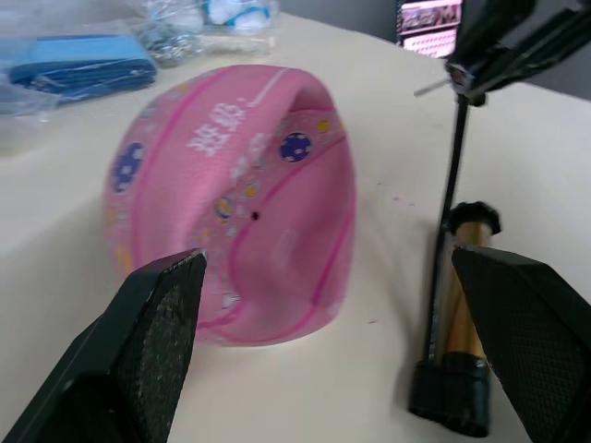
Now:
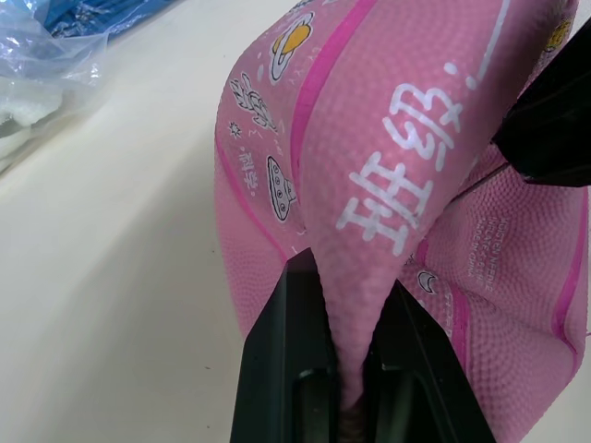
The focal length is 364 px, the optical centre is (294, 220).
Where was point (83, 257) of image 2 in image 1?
out of view
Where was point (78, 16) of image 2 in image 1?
[34, 82]
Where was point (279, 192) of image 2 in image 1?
hidden
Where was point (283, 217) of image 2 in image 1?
hidden
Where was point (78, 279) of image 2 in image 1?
out of view
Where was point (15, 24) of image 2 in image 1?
out of view
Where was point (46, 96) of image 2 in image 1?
out of view
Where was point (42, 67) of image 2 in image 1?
out of view
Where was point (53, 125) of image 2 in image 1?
out of view
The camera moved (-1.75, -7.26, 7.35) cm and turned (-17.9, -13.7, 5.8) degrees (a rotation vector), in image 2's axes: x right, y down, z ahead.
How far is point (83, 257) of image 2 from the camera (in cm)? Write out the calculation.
Match in image 1: out of view, so can't triangulate
Depth ≈ 26.3 cm
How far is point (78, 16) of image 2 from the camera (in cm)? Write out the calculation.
Match in image 1: (34, 82)
Lens distortion: small
Without the rotation = (34, 82) rotated by (17.9, 13.7, -5.8) degrees = (101, -12)
Shift in y = -12 - 16 = -28 px
Pixels from centre = -12 - 220 = -232 px
Depth = (focal length * move down - pixels from centre * move ahead) / shift = (364 * (-7.26) - (-232) * 7.35) / (-28) = (-2642.64 - (-1705.2)) / (-28) = -937.44 / (-28) = 33.5 cm
